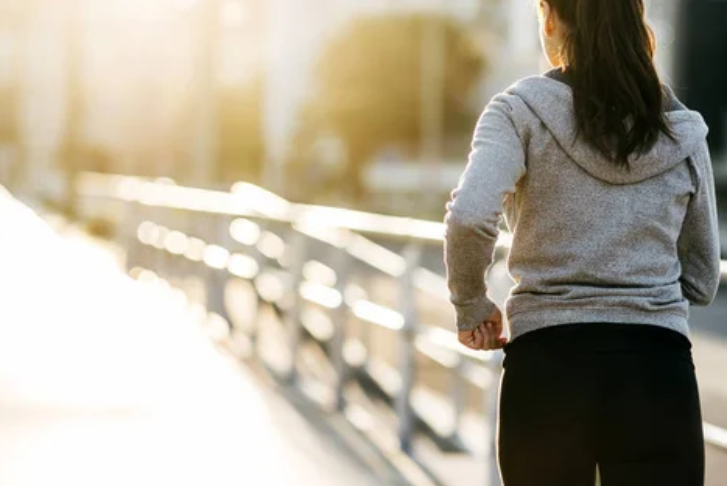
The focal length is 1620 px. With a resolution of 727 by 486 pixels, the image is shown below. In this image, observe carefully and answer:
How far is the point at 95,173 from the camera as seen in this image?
38027mm

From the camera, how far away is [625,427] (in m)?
2.62

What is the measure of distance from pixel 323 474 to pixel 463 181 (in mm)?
3800

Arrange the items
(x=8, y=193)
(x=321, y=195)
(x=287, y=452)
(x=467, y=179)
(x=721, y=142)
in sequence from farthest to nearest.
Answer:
(x=321, y=195), (x=721, y=142), (x=8, y=193), (x=287, y=452), (x=467, y=179)

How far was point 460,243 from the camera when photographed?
2.67 meters

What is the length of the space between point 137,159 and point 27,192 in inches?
1233

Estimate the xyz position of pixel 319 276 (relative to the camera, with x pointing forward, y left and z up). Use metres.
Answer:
(10.35, 0.28, -0.21)

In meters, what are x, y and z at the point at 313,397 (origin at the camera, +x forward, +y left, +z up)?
(8.48, 0.26, -0.81)

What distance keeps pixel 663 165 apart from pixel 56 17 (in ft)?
107

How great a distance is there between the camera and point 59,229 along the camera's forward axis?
24.2m

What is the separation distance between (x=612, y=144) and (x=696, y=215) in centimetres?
25

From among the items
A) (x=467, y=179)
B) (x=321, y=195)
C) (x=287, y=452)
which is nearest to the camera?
(x=467, y=179)

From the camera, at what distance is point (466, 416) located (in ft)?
33.4

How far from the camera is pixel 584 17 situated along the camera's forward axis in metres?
2.65

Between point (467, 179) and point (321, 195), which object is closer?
point (467, 179)

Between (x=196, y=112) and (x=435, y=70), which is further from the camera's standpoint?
(x=435, y=70)

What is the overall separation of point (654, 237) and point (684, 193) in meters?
0.10

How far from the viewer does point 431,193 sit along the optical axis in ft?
198

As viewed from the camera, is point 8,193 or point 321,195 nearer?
point 8,193

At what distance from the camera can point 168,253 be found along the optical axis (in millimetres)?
14302

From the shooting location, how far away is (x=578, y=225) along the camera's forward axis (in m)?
2.64

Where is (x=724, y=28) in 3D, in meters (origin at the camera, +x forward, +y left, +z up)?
(39.21, -8.78, 5.20)

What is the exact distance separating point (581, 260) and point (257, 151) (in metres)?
75.7
